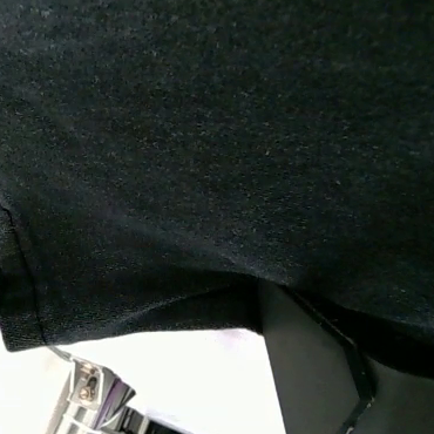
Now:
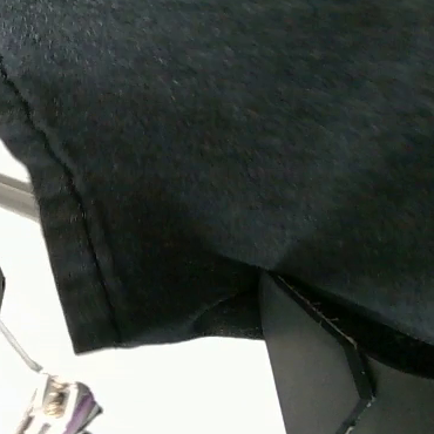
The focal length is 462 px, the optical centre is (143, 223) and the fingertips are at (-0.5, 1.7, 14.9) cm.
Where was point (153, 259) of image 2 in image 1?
[80, 266]
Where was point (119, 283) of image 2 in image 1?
[46, 287]
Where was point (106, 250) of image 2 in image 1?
[34, 258]
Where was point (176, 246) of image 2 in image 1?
[104, 253]
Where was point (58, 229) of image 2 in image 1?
out of view
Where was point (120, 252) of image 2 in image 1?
[47, 260]
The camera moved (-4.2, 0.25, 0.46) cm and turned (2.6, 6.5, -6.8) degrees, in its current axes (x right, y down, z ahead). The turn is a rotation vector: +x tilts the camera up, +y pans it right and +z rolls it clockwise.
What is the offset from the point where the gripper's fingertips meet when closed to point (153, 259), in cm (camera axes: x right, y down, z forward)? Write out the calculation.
In image 1: (80, 266)
Lens distortion: small
Without the rotation = (80, 266) rotated by (-2.6, -6.5, 6.8) degrees = (19, 277)
Disparity in x = 19 - 153 = -134 px
Pixels from centre = 19 - 143 = -124 px
Depth = (focal length * move right - pixels from centre * move ahead) / disparity = (462 * (-4.2) - (-124) * 0.46) / (-134) = (-1940.4 - (-57.04)) / (-134) = -1883.36 / (-134) = 14.1 cm
Right of the camera = (x - centre x) * depth / focal length = (153 - 143) * 14.1 / 462 = 0.3 cm
Down from the camera = (y - centre y) * depth / focal length = (259 - 223) * 14.1 / 462 = 1.1 cm
From the fingertips = (right, down, depth) - fingertips = (0.3, 1.1, 14.1) - (-0.5, 1.7, 14.9) = (0.8, -0.6, -0.8) cm
Between the fingers? maybe
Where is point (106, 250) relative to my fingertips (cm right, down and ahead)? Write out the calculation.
In image 1: (34, 258)
Lens distortion: small
Without the rotation = (34, 258) rotated by (-2.6, -6.5, 6.8) degrees = (-28, 264)
Disparity in x = -28 - 106 = -134 px
Pixels from centre = -28 - 143 = -171 px
Depth = (focal length * move right - pixels from centre * move ahead) / disparity = (462 * (-4.2) - (-171) * 0.46) / (-134) = (-1940.4 - (-78.66)) / (-134) = -1861.74 / (-134) = 13.9 cm
Right of the camera = (x - centre x) * depth / focal length = (106 - 143) * 13.9 / 462 = -1.1 cm
Down from the camera = (y - centre y) * depth / focal length = (250 - 223) * 13.9 / 462 = 0.8 cm
From the fingertips = (right, down, depth) - fingertips = (-1.1, 0.8, 13.9) - (-0.5, 1.7, 14.9) = (-0.6, -0.9, -1.0) cm
Between the fingers? maybe
